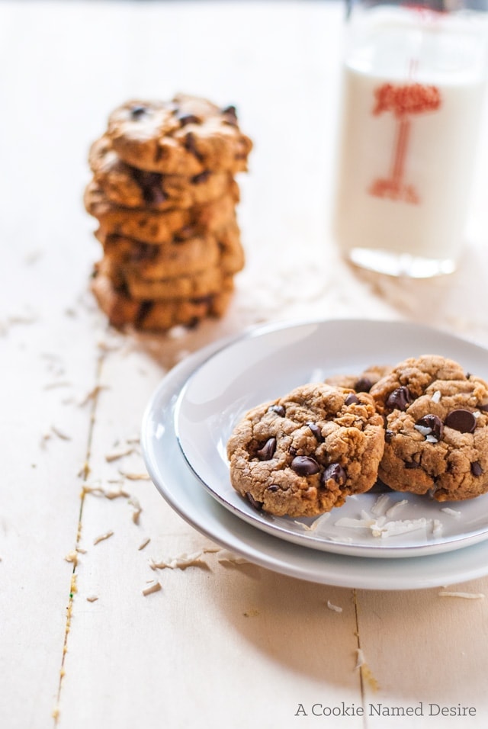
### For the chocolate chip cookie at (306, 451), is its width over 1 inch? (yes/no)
yes

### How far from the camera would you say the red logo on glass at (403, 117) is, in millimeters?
697 millimeters or so.

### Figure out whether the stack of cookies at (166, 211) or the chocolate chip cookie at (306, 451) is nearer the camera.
The chocolate chip cookie is nearer the lens.

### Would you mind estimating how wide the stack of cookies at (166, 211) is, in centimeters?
Maybe 7.7 centimeters.

